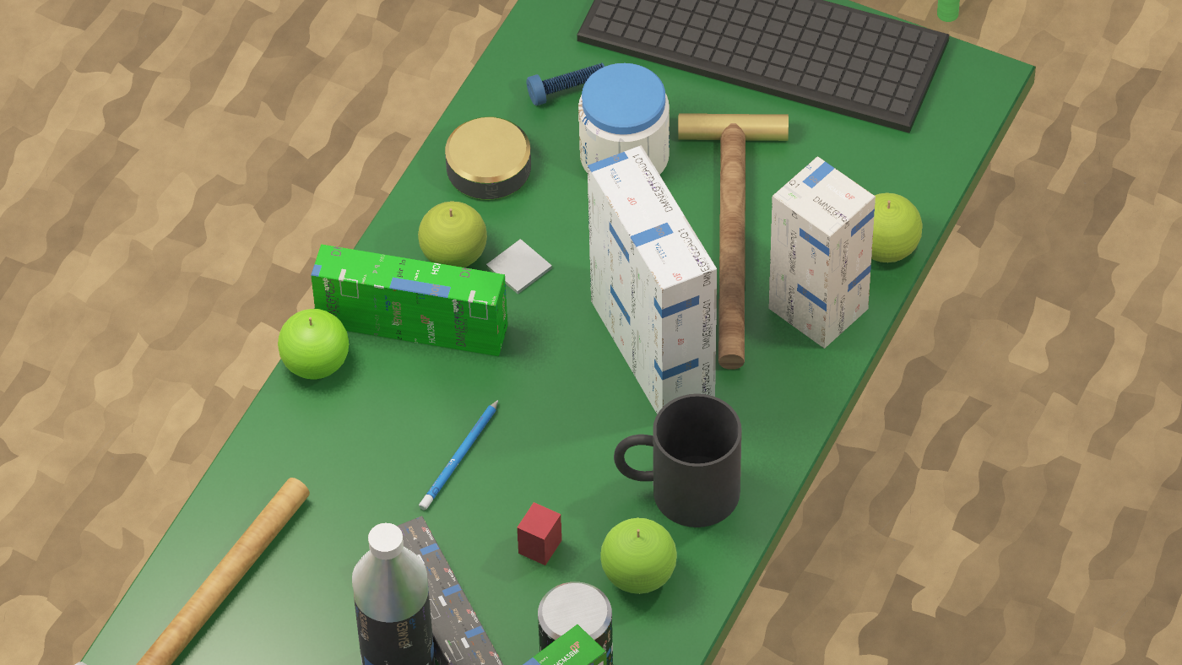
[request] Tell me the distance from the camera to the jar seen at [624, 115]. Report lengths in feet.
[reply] 13.0 feet
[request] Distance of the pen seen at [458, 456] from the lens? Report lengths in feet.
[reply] 12.6 feet
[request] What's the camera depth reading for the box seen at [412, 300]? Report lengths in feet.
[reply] 12.7 feet
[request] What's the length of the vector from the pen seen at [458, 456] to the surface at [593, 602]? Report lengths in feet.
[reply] 1.0 feet
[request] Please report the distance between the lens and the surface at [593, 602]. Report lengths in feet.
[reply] 11.8 feet
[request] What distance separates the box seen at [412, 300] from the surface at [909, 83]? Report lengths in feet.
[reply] 1.9 feet
